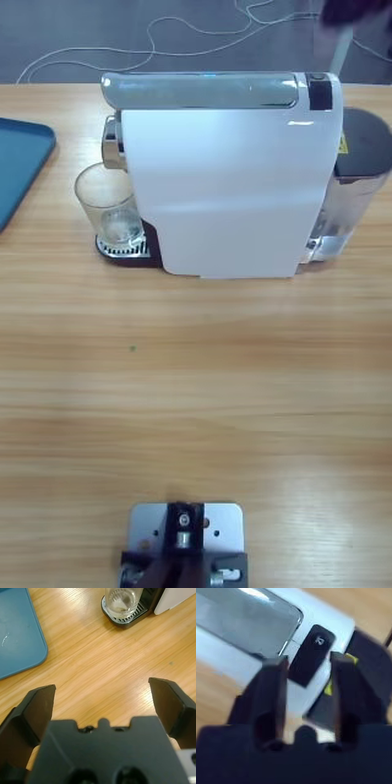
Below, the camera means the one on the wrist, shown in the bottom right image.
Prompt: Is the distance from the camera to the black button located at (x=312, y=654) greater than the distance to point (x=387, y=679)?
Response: No.

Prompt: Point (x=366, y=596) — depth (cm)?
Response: 39.8 cm.

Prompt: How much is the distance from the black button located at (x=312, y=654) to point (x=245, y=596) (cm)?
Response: 6.5 cm.

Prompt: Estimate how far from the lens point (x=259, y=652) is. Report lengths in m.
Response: 0.183 m.

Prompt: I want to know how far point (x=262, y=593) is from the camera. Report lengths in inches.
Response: 7.1 in.

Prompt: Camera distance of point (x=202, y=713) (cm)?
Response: 40.3 cm.

